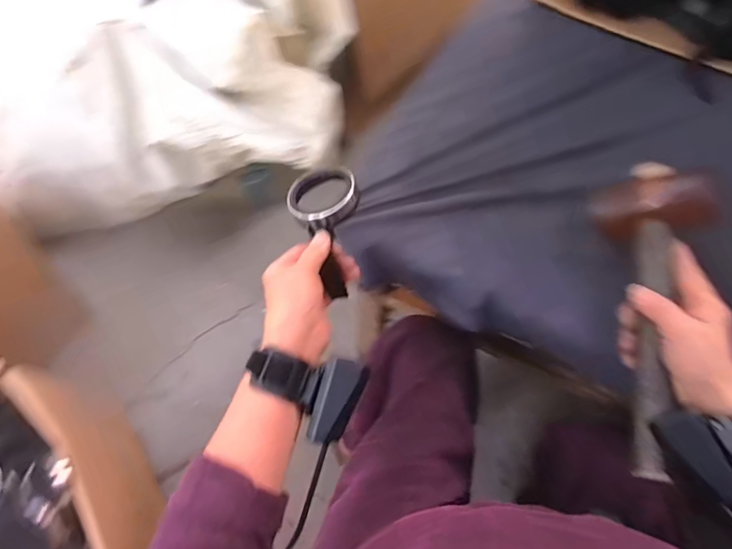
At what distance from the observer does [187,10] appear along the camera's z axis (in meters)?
0.896

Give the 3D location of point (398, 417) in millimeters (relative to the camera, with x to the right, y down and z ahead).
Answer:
(35, 155, 510)

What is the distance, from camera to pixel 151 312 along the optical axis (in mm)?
932

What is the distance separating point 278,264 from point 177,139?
1.608 ft

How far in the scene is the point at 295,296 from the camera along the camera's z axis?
396mm

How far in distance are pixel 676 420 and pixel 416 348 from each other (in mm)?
246

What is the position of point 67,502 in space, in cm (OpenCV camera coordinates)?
(-31.8, 24.2, 48.3)

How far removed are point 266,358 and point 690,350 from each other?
1.118 ft

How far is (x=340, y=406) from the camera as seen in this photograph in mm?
378

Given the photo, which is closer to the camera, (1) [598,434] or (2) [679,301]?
(2) [679,301]

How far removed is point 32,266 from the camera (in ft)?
2.524

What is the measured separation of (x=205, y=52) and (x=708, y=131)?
796 mm

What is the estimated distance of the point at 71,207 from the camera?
939 millimetres

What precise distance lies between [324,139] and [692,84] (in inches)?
19.45

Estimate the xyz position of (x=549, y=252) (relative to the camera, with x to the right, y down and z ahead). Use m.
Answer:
(0.192, -0.022, 0.505)

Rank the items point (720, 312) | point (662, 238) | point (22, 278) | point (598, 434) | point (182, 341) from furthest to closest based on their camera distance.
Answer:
point (182, 341)
point (22, 278)
point (598, 434)
point (662, 238)
point (720, 312)

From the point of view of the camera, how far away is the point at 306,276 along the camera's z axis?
1.342 ft

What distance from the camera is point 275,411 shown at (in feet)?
1.201

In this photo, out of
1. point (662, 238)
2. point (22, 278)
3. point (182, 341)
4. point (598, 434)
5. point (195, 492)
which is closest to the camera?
point (195, 492)

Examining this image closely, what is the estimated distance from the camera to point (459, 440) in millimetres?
500

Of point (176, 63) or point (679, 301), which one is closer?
point (679, 301)

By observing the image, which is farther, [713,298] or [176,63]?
[176,63]

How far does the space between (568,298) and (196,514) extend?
0.398 meters
